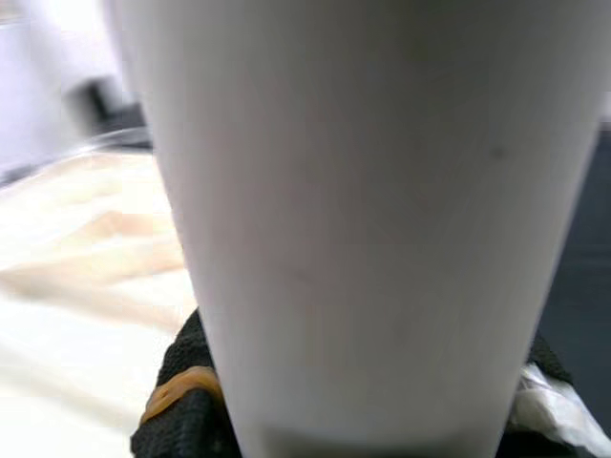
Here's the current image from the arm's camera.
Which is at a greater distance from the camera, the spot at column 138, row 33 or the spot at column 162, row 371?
The spot at column 162, row 371.
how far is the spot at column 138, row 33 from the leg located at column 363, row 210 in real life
3.2cm.
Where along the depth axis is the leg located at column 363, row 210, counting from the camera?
4.6cm.
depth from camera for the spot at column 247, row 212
4.8cm.
